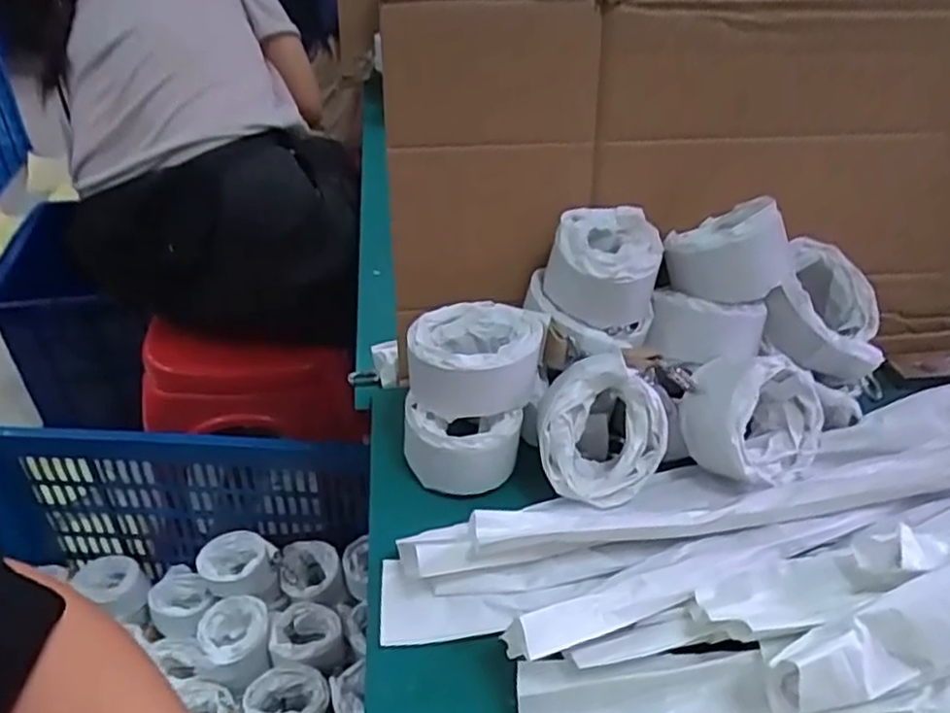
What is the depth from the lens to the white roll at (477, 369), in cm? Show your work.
Edge pixels: (407, 354), (542, 354)
Physical size across the view ≈ 9.9 cm
Size in the image = 542 − 407 = 135 px
Focal length ≈ 700 px
Distance = focal length × physical size / size in the image = 700 × 9.9 / 135 = 51.3 cm
